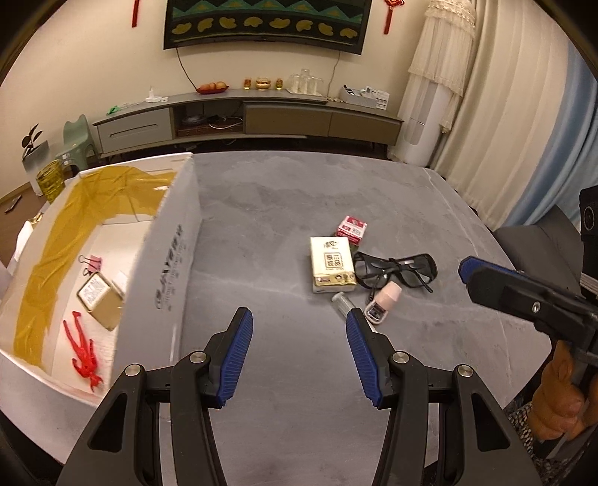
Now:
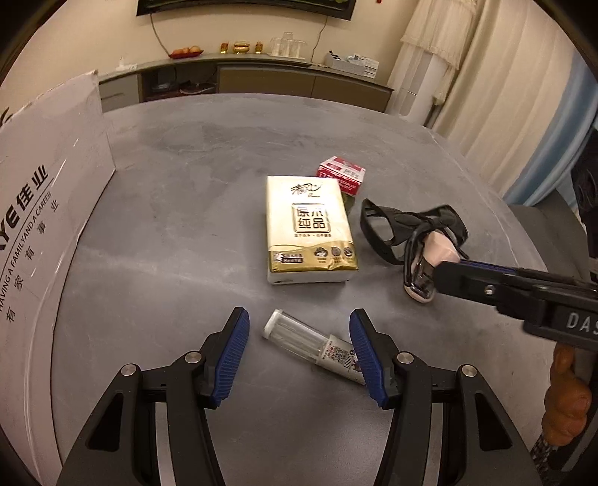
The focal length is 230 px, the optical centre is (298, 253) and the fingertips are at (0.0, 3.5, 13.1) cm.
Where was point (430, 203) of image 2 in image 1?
[412, 242]
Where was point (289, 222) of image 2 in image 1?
[323, 262]
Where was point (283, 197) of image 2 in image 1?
[319, 249]
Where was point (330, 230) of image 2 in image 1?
[343, 266]
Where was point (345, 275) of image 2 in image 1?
[350, 287]
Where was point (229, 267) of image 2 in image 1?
[293, 284]
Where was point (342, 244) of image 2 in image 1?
[348, 272]
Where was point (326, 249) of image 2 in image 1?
[341, 275]
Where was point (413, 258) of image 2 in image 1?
[382, 286]
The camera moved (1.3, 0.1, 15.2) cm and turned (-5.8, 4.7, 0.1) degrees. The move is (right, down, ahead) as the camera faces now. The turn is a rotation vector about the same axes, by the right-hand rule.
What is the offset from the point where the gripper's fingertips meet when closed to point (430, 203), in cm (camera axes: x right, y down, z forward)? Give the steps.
Same point in image 1: (412, 242)
Lens distortion: too large to triangulate
Depth by eye: about 24.9 cm
Right of the camera: about 16.5 cm
Down from the camera: about -6.2 cm
From the fingertips = (right, down, depth) - fingertips = (16.5, -6.2, 24.9) - (0.0, 3.5, 13.1) = (16.5, -9.7, 11.8) cm
Between the fingers? no
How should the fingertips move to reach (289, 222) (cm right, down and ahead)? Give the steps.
Same point in image 1: (323, 262)
Lens distortion: small
Corrected for the turn = (323, 262) rotated by (5.8, -4.7, -0.1) degrees = (304, 239)
Disparity in y = 239 - 222 = 17 px
Pixels from centre = 239 - 253 = -14 px
Depth = (focal length * move down - pixels from centre * move ahead) / disparity = (230 * 0.1 - (-14) * 15.2) / 17 = (23 - (-212.8)) / 17 = 235.8 / 17 = 13.9 cm
Right of the camera = (x - centre x) * depth / focal length = (289 - 298) * 13.9 / 230 = -0.5 cm
Down from the camera = (y - centre y) * depth / focal length = (222 - 253) * 13.9 / 230 = -1.9 cm
From the fingertips = (right, down, depth) - fingertips = (-0.5, -1.9, 13.9) - (0.0, 3.5, 13.1) = (-0.5, -5.4, 0.8) cm
Between the fingers? no
